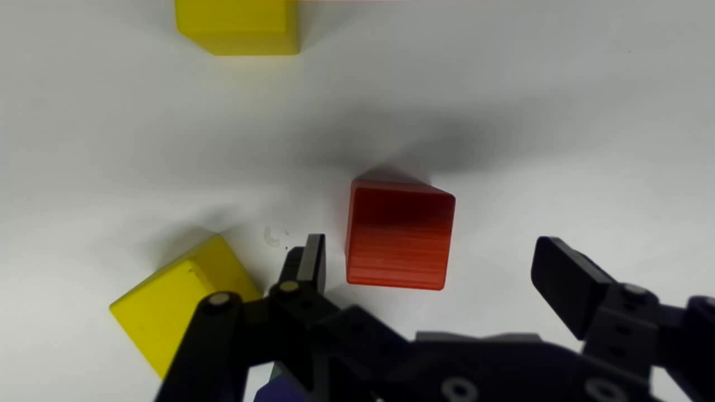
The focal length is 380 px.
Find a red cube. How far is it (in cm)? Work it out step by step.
Pixel: (400, 240)
Endpoints: (347, 231), (450, 238)
Span in the image = √((450 - 347)² + (238 - 231)²) = 103 px
Physical span ≈ 5.1 cm
Distance = focal length × physical span / span in the image = 380 × 5.1 / 103 = 18.8 cm
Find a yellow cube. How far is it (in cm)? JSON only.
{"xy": [160, 306], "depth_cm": 18.8}
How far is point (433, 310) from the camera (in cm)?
24.6
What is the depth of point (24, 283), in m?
0.235
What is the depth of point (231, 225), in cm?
23.4
